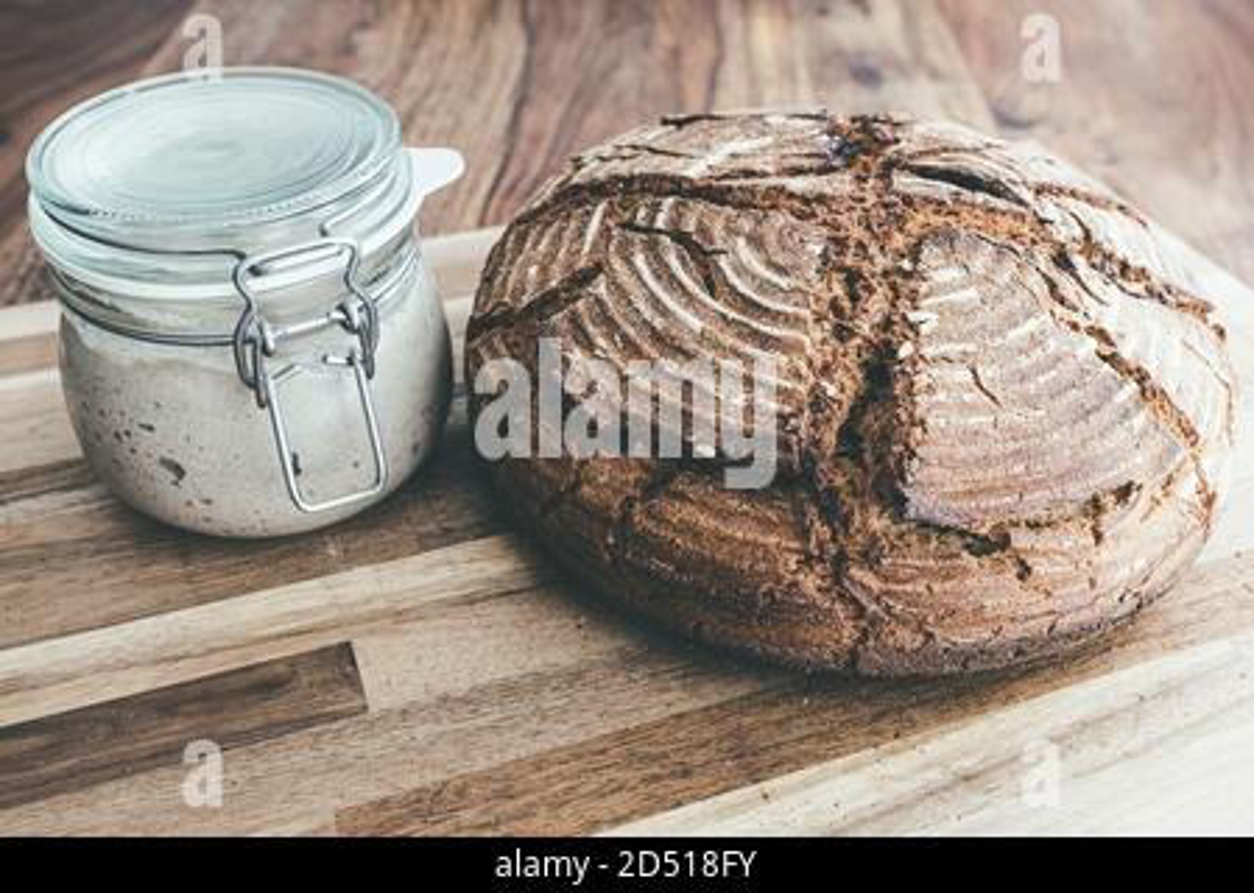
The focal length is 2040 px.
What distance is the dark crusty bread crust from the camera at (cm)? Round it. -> 56 centimetres
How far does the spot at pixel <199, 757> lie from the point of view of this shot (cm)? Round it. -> 56 centimetres
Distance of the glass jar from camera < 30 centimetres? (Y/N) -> N
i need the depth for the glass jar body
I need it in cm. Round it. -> 58 centimetres
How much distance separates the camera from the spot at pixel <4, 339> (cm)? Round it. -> 71 centimetres
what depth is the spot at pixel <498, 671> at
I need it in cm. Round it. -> 58 centimetres
